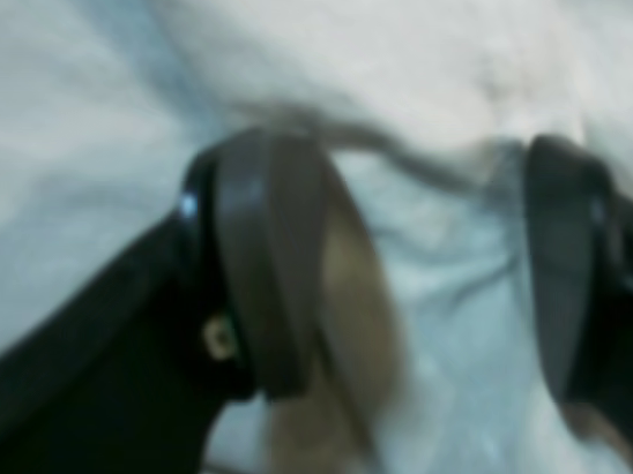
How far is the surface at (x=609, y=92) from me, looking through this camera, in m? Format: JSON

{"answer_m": 0.106}

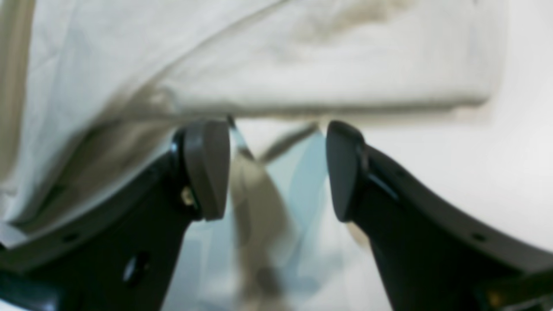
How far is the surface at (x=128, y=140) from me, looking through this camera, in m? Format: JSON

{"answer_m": 0.128}

